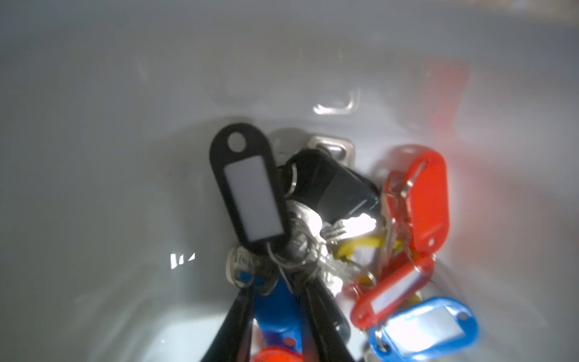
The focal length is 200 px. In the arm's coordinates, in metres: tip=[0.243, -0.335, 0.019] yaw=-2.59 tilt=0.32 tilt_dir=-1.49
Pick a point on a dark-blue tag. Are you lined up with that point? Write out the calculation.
Dark-blue tag: pixel (275, 313)
Where the gripper would land: (283, 295)
Offset right in the image ≈ -0.005 m
Offset up in the image ≈ 0.001 m
Image right, in the arm's axes = (cos(yaw), sin(yaw)) = (cos(-2.59), sin(-2.59)) = (-0.852, -0.524)
Image up, in the arm's axes = (-sin(yaw), cos(yaw)) = (0.524, -0.852)
Move = offset right × image right + offset up × image up = -0.005 × (-0.852, -0.524) + 0.001 × (0.524, -0.852) = (0.005, 0.002) m
Target = tip + move = (0.243, -0.335) + (0.005, 0.002) = (0.248, -0.333) m
Distance to move = √(0.005² + 0.002²) = 0.005 m
Lined up (within 0.02 m)? 0.005 < 0.02, so yes
